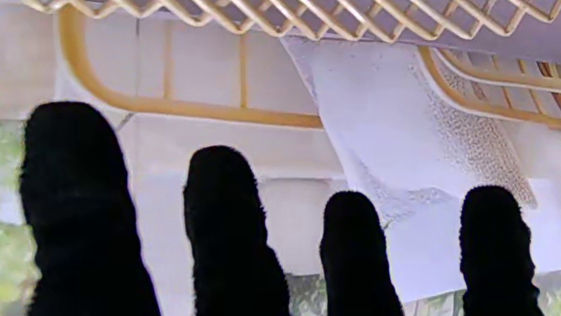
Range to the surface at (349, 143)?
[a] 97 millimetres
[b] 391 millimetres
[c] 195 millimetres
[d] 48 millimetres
b

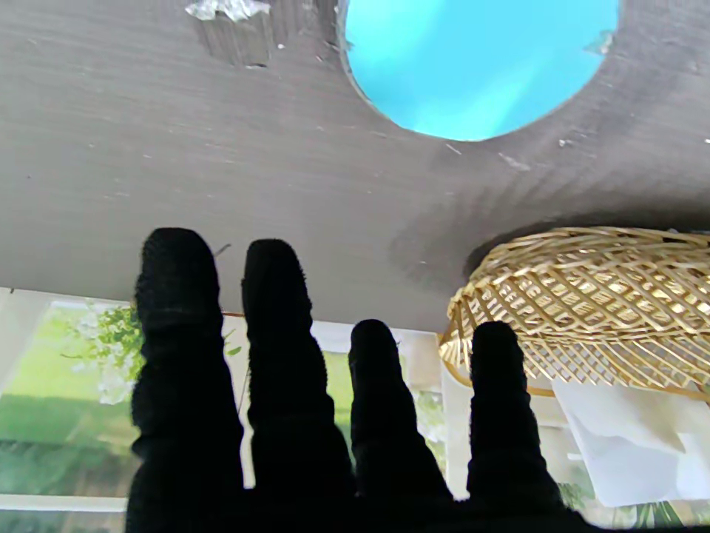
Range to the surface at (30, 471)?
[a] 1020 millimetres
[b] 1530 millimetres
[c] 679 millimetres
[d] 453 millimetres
d

